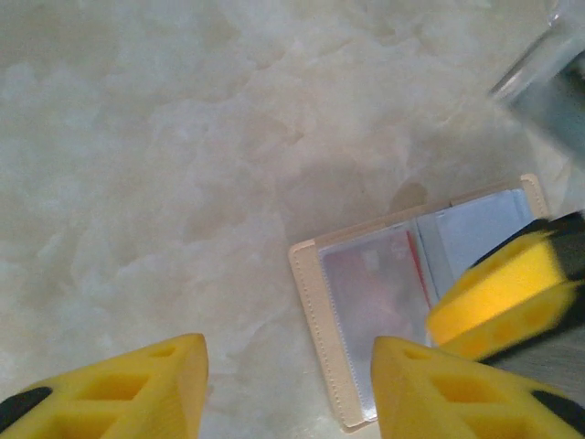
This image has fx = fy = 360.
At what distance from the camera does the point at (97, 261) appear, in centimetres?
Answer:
~18.2 cm
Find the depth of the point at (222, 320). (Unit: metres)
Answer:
~0.190 m
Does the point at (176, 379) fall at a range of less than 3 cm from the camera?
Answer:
nope
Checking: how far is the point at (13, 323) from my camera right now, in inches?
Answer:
~6.9 in
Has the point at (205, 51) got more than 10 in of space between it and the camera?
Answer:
nope
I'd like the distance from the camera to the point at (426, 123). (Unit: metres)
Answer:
~0.214 m
